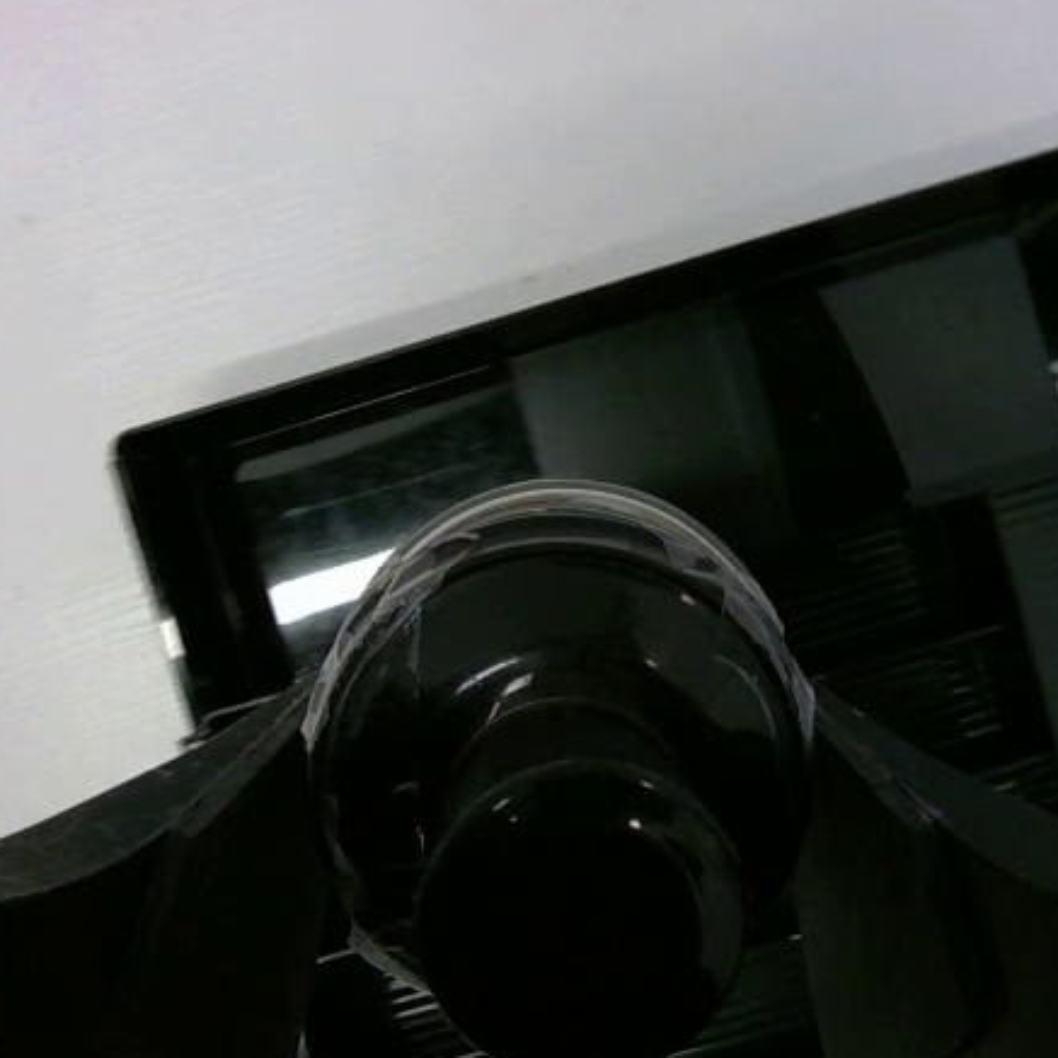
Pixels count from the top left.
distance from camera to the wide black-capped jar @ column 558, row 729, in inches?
3.5 in

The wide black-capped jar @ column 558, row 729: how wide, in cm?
5.9 cm

